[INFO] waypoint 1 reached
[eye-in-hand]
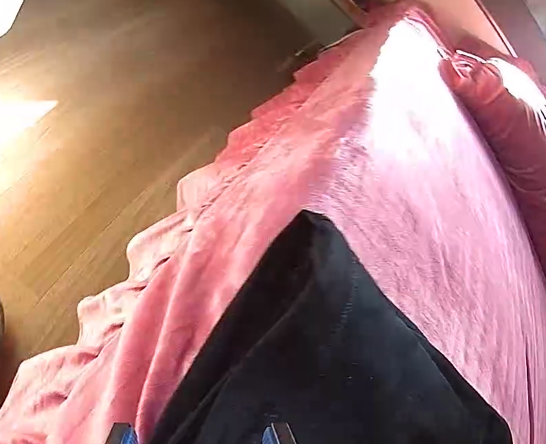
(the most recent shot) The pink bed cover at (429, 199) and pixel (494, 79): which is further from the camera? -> Pixel (494, 79)
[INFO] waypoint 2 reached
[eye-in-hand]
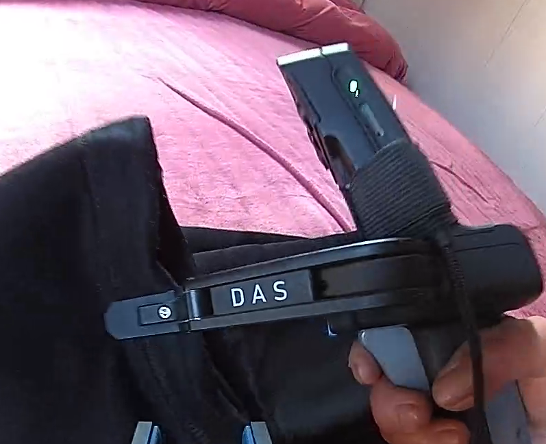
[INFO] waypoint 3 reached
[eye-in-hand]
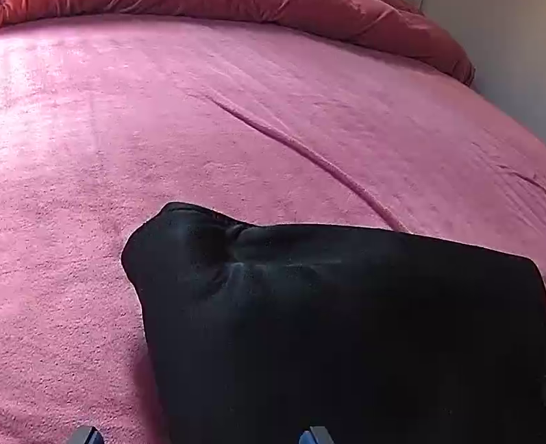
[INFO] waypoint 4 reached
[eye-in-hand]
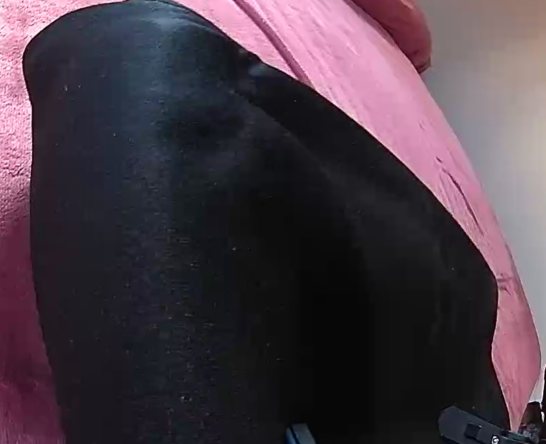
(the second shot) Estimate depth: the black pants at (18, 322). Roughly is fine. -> ~7 inches
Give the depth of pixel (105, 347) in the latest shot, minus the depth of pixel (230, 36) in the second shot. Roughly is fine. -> -35 inches
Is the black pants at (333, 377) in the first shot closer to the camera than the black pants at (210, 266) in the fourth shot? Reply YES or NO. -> NO
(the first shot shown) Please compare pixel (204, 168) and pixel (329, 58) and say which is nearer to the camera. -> Pixel (204, 168)
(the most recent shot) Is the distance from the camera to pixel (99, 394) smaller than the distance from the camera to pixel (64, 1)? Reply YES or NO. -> YES
